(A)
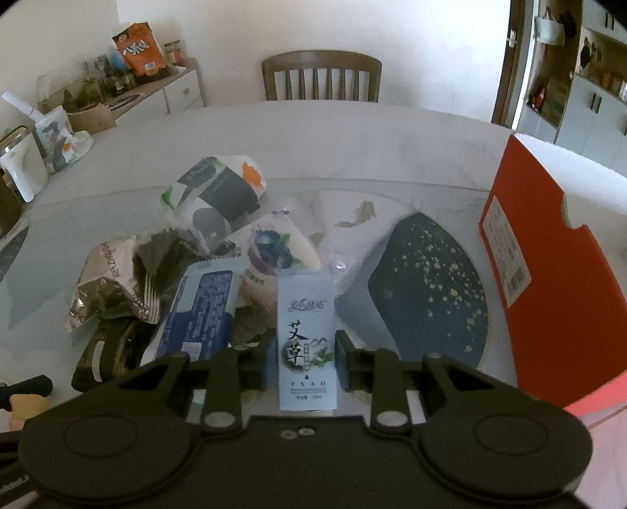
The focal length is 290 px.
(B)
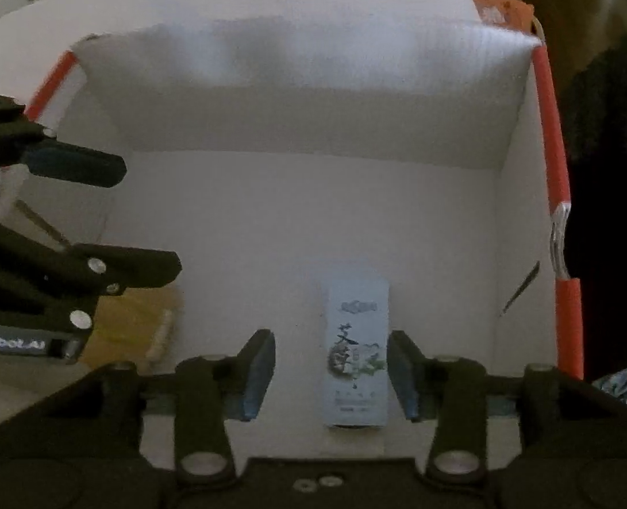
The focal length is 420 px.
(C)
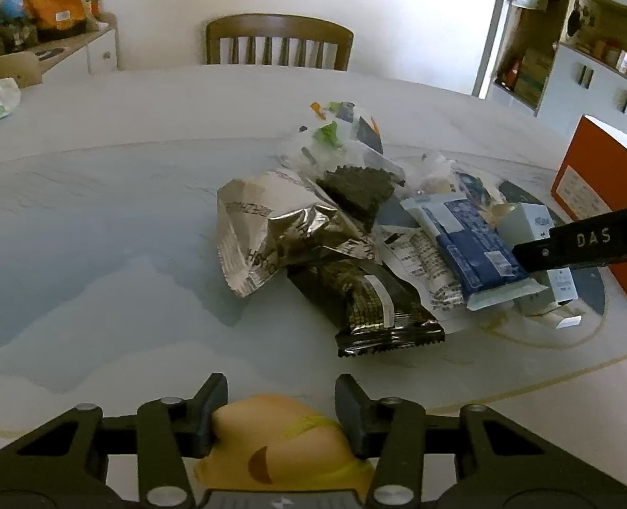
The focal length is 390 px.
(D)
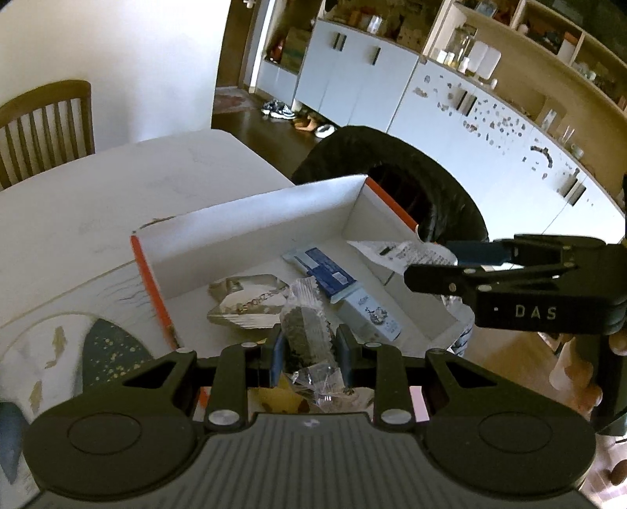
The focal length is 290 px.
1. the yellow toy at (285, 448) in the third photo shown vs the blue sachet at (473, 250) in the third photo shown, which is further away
the blue sachet
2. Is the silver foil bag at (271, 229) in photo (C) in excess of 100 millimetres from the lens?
yes
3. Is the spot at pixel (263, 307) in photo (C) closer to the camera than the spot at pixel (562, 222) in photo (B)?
no
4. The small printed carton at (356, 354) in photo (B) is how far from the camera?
189 millimetres
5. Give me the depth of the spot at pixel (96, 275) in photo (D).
283 millimetres
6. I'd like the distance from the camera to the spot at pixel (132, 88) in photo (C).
469 millimetres
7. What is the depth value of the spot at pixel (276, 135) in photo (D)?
2203 millimetres
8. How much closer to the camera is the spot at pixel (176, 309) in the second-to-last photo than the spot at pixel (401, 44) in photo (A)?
641 millimetres
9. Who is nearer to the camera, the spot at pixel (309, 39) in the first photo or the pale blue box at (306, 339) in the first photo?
the pale blue box at (306, 339) in the first photo
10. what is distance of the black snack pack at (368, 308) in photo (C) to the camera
171 millimetres
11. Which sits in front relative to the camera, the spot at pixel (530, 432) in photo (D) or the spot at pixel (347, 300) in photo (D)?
the spot at pixel (530, 432) in photo (D)
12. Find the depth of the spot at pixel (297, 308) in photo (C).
211 millimetres
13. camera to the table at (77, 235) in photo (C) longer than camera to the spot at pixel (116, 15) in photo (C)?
no
